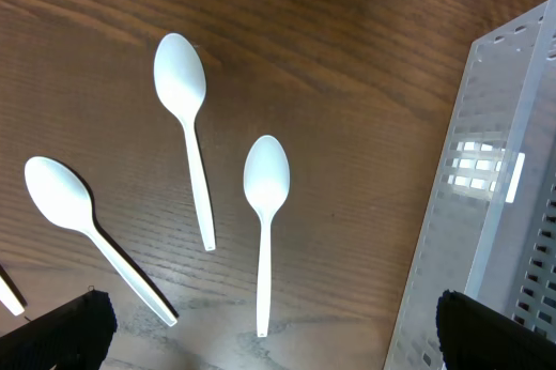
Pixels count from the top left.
How far are the pincers' tips from the white basket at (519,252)?
=> 32.0 centimetres
